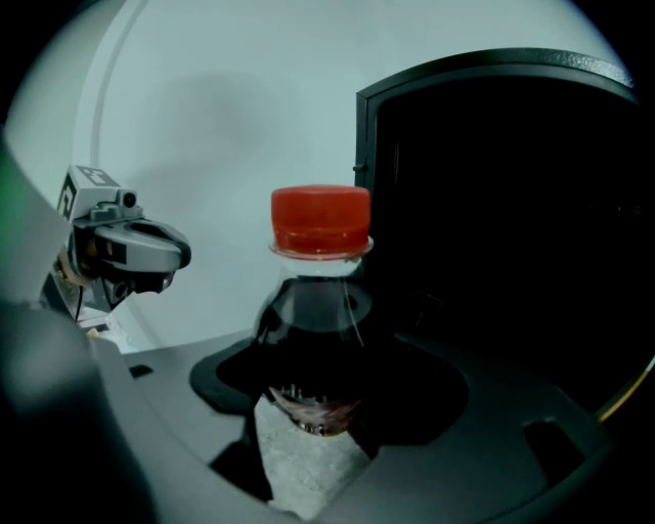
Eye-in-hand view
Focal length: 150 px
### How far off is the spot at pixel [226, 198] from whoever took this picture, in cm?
38.4 cm

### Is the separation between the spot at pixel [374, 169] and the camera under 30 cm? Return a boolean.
True

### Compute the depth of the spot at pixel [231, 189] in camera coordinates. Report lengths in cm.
38.4 cm

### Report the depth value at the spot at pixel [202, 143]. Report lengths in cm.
29.4 cm

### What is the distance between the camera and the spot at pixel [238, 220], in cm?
42.3 cm

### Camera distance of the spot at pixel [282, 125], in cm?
38.2 cm

